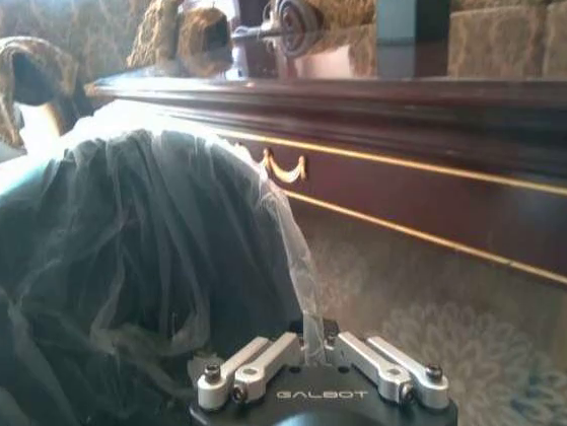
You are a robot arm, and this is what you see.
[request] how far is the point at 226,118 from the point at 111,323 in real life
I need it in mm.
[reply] 654 millimeters
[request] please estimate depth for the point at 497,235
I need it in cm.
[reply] 44.9 centimeters
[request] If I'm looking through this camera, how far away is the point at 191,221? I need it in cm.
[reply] 22.7 centimeters
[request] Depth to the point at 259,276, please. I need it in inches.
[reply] 9.0 inches
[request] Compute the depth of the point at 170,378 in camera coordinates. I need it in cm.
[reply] 23.1 centimeters
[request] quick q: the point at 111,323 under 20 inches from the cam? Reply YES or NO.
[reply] YES
